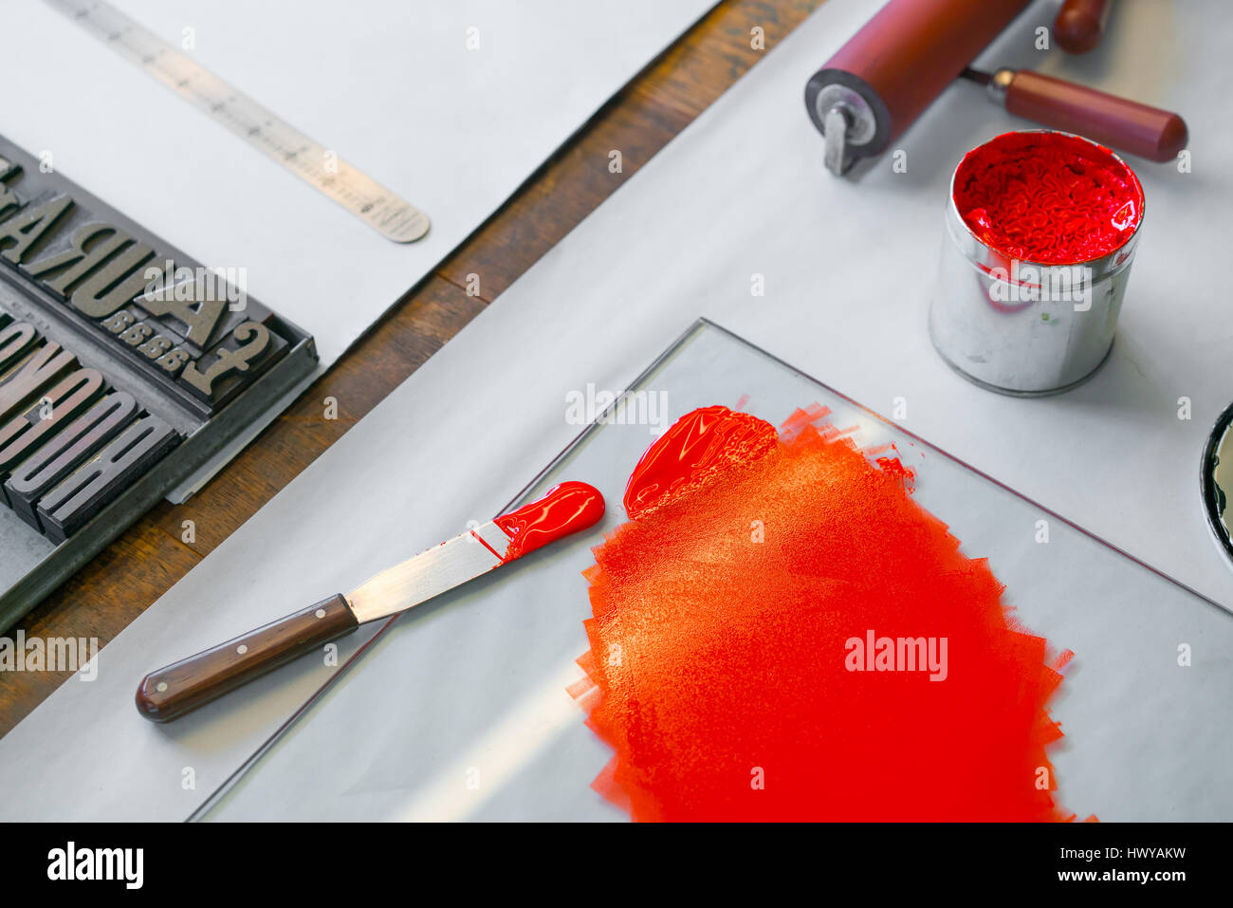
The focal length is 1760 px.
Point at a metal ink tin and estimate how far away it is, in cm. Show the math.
Location: (1026, 305)
Opposite edges: (929, 337), (1130, 268)
Size in the image = √((1130 − 929)² + (337 − 268)²) = 213 px
Physical size ≈ 9.9 cm
Depth = focal length × physical size / size in the image = 1760 × 9.9 / 213 = 81.8 cm
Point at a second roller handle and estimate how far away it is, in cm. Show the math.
Location: (1097, 116)
Opposite edges: (1006, 87), (1185, 143)
Size in the image = √((1185 − 1006)² + (143 − 87)²) = 188 px
Physical size ≈ 9.7 cm
Depth = focal length × physical size / size in the image = 1760 × 9.7 / 188 = 90.8 cm
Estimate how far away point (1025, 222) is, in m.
0.819
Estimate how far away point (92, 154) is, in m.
0.966
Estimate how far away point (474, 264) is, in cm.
92.5
